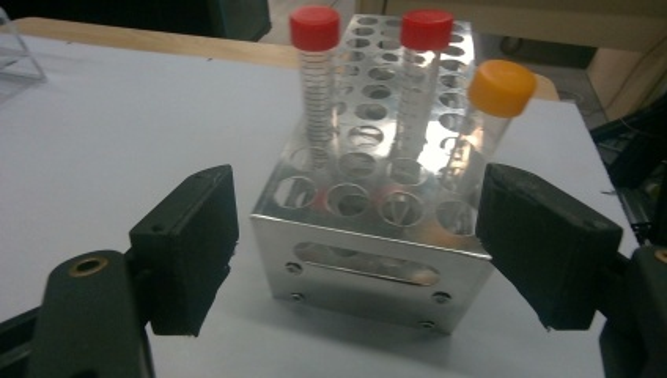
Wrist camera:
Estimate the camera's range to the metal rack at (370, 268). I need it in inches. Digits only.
6.1
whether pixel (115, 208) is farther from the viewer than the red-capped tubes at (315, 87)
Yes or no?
Yes
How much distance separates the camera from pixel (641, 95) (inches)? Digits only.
50.5
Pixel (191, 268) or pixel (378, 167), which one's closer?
pixel (191, 268)
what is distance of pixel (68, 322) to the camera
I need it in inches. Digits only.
2.1
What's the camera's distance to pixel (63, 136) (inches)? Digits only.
11.9
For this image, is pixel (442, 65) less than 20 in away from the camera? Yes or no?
Yes
